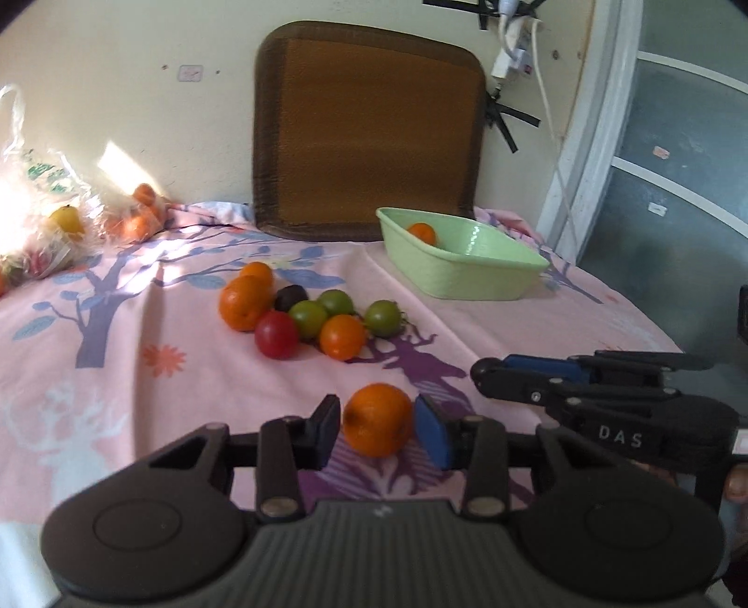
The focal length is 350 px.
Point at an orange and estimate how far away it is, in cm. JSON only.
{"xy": [377, 416], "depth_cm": 14.1}
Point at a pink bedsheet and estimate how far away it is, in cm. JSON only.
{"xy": [120, 355], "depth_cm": 18.0}
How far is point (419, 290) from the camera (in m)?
0.356
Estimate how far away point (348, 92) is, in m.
0.421
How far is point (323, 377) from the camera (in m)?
0.218
